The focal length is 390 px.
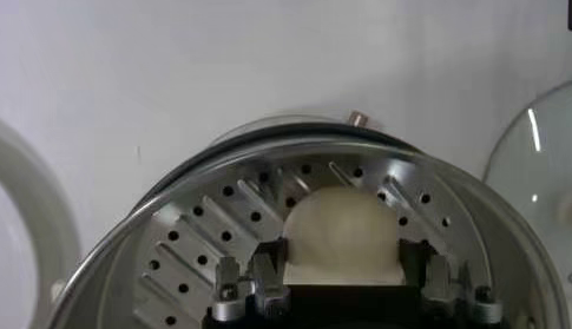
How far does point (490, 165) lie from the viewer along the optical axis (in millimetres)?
410

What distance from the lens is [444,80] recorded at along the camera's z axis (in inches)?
15.26

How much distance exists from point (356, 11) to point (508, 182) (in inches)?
10.02

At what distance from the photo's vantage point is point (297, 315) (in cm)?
14.9

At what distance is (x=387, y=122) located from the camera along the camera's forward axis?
1.282 feet

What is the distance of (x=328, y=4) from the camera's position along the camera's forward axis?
1.197ft

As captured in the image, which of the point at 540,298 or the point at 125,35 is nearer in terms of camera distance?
the point at 540,298

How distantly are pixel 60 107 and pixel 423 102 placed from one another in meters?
0.348

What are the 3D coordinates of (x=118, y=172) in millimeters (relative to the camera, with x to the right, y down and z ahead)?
(-158, 8, 384)

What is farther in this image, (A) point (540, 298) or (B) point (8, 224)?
(B) point (8, 224)

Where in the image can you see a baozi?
[344, 228]

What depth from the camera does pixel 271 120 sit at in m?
0.377

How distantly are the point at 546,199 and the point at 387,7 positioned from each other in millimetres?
289

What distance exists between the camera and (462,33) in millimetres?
379

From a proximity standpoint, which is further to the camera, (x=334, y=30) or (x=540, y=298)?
(x=334, y=30)

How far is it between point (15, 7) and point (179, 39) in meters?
0.134

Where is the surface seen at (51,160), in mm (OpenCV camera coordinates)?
(-215, -3, 377)

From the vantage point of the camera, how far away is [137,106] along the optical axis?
14.66 inches
